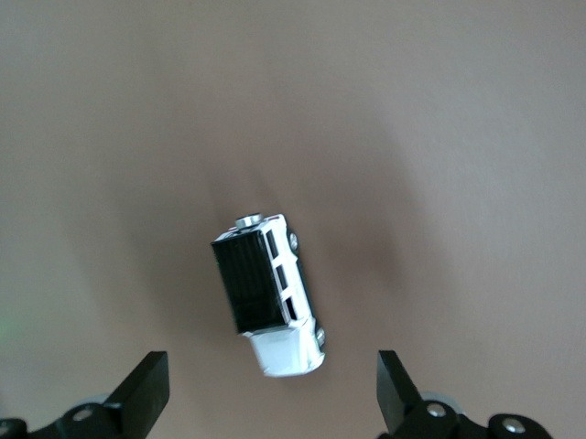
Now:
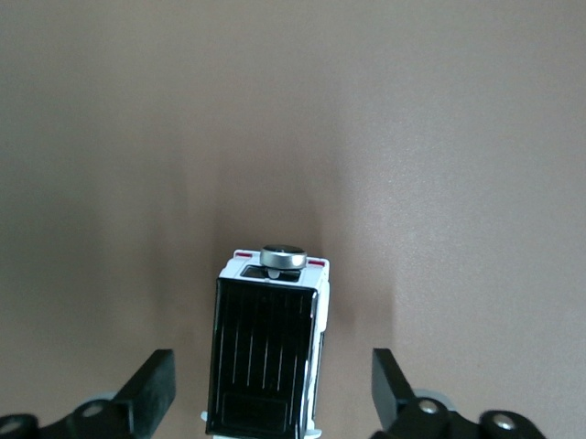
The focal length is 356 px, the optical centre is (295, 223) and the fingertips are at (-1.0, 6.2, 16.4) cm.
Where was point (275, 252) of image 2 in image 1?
[242, 218]
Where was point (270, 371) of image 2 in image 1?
[254, 284]
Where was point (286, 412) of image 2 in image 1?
[270, 306]
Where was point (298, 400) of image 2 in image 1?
[274, 296]
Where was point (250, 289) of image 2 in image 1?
[226, 243]
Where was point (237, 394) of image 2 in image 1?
[243, 304]
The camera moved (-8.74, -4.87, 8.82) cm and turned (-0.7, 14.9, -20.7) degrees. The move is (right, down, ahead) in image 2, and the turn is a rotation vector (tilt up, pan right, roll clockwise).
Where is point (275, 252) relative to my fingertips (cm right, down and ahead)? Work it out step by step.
In image 1: (242, 218)
Lens distortion: small
Corrected for the turn = (242, 218) rotated by (0.7, -14.9, 20.7) degrees = (150, 176)
Disparity in x = 150 - 275 = -125 px
Pixels from centre = 150 - 295 = -145 px
Depth = (focal length · move right - pixels from centre · move ahead) / disparity = (356 · (-8.74) - (-145) · 8.82) / (-125) = (-3111.44 - (-1278.9)) / (-125) = -1832.54 / (-125) = 14.7 cm
Right of the camera = (x - centre x) · depth / focal length = (275 - 295) · 14.7 / 356 = -0.8 cm
Down from the camera = (y - centre y) · depth / focal length = (252 - 223) · 14.7 / 356 = 1.2 cm
Offset = (right, down, depth) - fingertips = (-0.8, 1.2, 14.7) - (-1.0, 6.2, 16.4) = (0.2, -5.0, -1.7) cm
Would closing now pinch that exact spot? no
